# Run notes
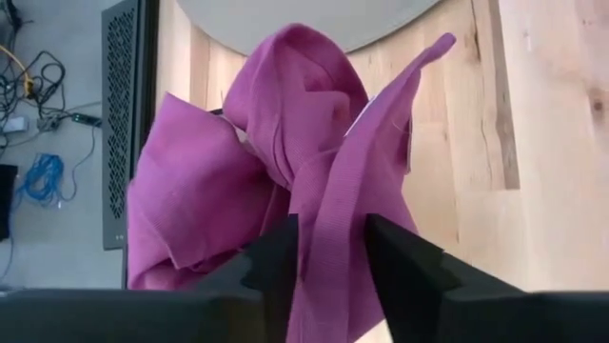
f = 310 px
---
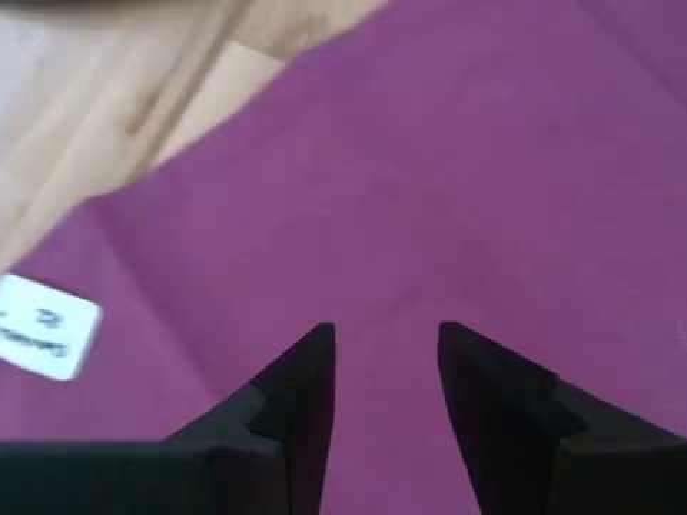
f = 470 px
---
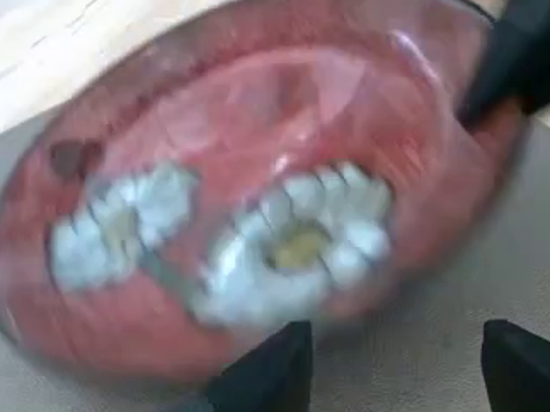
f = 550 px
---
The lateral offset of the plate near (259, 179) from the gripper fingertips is four centimetres to the left.
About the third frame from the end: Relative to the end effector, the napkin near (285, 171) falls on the left.
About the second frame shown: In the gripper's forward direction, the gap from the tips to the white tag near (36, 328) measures eight centimetres.
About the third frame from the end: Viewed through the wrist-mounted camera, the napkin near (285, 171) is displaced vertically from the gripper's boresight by two centimetres up.
